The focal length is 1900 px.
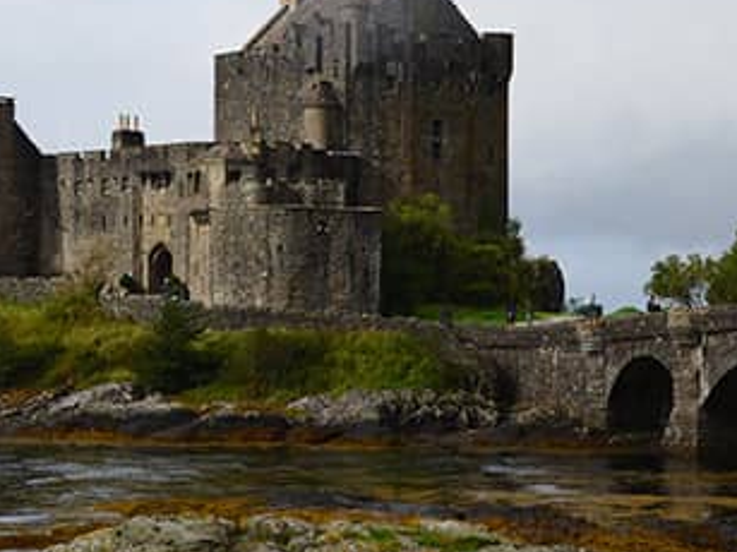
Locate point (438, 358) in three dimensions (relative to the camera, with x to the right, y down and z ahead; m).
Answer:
(1.80, 2.16, 49.92)

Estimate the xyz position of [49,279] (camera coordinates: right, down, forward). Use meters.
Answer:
(-10.69, 0.13, 63.15)

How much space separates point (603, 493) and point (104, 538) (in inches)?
702

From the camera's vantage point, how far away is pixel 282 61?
221 feet

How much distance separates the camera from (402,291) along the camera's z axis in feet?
196

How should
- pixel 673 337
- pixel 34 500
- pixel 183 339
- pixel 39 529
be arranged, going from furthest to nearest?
pixel 183 339, pixel 673 337, pixel 34 500, pixel 39 529

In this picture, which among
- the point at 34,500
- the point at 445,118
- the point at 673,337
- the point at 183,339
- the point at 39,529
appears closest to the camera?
the point at 39,529

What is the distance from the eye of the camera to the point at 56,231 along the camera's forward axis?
225 feet

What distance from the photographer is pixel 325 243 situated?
56.0 m

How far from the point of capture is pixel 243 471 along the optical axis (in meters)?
38.1

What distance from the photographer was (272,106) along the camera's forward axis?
67387 millimetres

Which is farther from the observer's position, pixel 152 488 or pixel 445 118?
pixel 445 118

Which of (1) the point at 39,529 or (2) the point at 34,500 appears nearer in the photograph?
(1) the point at 39,529

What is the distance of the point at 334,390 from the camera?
49296mm

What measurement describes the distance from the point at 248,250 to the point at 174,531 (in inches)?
1536

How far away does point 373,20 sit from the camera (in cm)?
6634

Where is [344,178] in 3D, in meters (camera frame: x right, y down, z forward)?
(-0.78, -3.15, 61.53)

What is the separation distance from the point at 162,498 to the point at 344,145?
114ft

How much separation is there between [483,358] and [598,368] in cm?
433

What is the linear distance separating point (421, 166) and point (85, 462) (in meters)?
28.4

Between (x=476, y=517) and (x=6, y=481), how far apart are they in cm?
1133

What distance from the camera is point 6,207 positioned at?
225 feet
